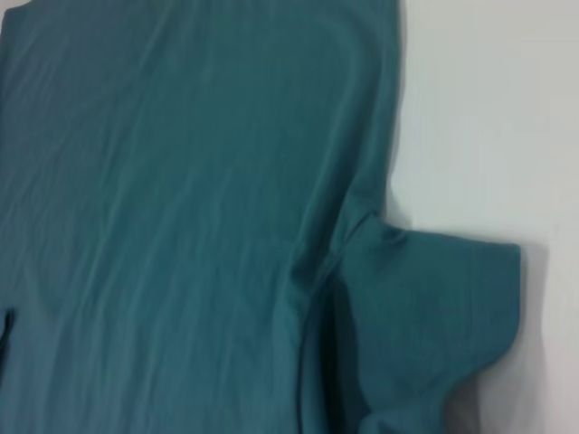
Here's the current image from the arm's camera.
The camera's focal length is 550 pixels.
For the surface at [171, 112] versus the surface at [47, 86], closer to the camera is the surface at [171, 112].
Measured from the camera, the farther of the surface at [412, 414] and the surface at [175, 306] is the surface at [175, 306].
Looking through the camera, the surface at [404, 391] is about 24.3 centimetres away.
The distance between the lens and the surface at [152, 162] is 42.1 centimetres.
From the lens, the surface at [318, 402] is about 25.9 centimetres away.
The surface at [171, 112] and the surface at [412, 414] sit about 29.8 centimetres from each other.
